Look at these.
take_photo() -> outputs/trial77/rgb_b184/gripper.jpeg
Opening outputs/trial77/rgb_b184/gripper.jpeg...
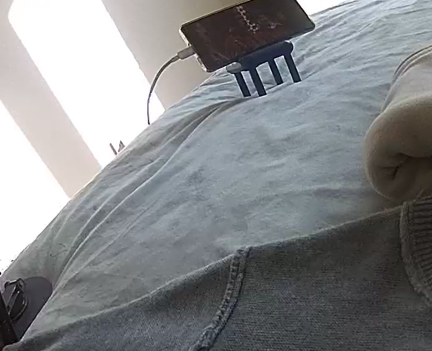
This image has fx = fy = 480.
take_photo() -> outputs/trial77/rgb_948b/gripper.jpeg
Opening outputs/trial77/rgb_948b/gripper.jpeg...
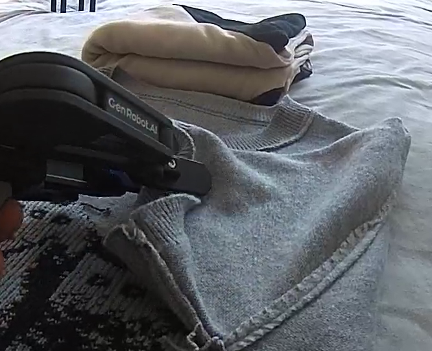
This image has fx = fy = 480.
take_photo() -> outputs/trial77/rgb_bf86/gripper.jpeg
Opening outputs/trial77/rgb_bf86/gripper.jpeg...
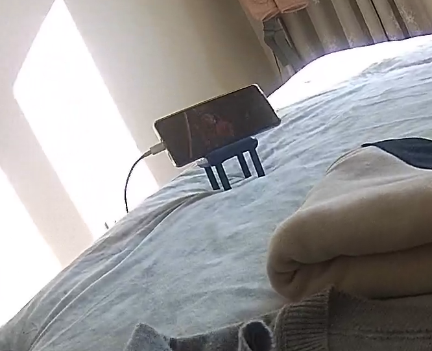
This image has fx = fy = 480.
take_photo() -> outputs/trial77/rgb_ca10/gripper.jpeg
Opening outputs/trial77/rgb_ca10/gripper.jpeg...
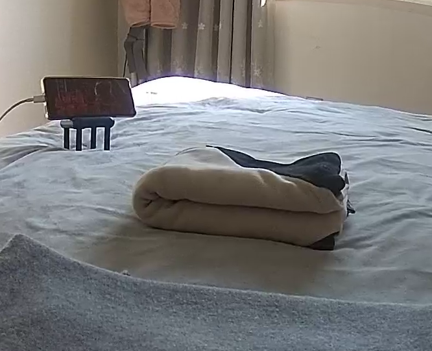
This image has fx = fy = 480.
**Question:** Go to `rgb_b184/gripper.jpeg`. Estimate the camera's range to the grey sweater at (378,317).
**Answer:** approximately 0.19 m

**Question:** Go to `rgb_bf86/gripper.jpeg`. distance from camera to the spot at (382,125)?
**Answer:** approximately 0.60 m

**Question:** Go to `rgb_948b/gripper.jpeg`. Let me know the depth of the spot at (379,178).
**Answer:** approximately 0.24 m

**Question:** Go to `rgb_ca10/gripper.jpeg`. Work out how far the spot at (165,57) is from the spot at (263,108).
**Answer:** approximately 1.39 m

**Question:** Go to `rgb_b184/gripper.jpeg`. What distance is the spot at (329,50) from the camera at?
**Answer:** approximately 0.65 m

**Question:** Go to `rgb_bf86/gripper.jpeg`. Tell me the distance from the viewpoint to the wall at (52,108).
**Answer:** approximately 1.43 m

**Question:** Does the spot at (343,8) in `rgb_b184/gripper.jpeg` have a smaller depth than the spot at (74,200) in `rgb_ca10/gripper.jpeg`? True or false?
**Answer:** false

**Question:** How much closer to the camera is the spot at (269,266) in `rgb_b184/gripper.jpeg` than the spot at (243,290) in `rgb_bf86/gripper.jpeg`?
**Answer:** 0.09 m

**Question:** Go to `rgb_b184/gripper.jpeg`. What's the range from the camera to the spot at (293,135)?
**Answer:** approximately 0.41 m

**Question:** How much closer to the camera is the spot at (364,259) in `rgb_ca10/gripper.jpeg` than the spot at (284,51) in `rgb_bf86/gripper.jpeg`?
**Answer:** 1.93 m

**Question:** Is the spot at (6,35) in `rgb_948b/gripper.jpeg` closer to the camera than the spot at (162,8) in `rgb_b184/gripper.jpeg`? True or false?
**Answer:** true

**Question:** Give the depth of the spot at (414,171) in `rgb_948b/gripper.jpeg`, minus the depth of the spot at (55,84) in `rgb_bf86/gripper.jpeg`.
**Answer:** -1.14 m

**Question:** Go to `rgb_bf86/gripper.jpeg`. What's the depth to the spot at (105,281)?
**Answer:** approximately 0.48 m

